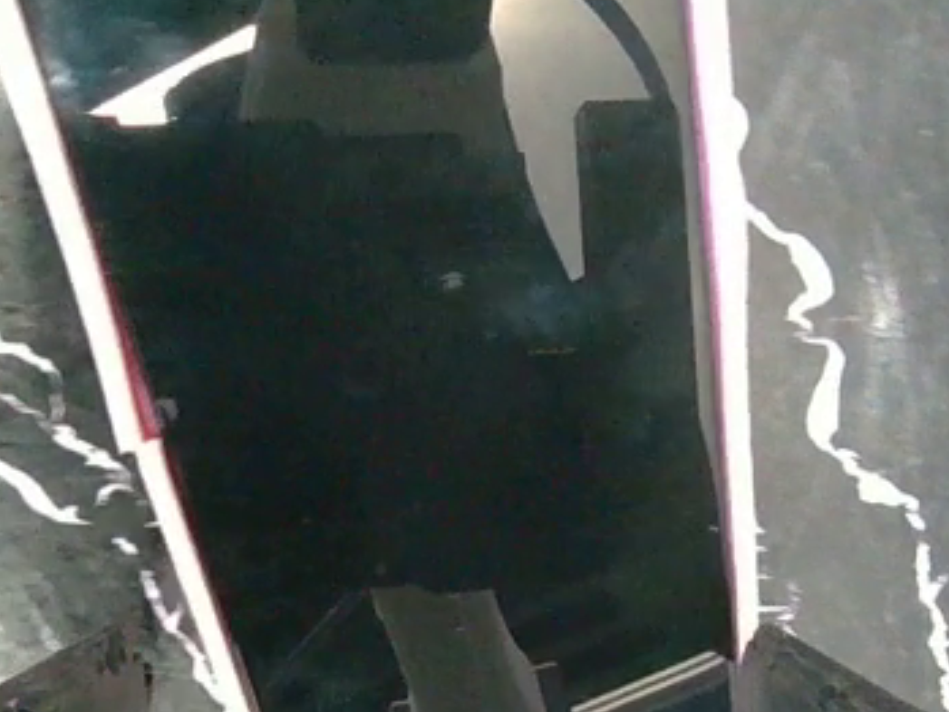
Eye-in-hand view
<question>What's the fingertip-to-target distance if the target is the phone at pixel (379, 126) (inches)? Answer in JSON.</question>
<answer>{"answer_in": 3}</answer>
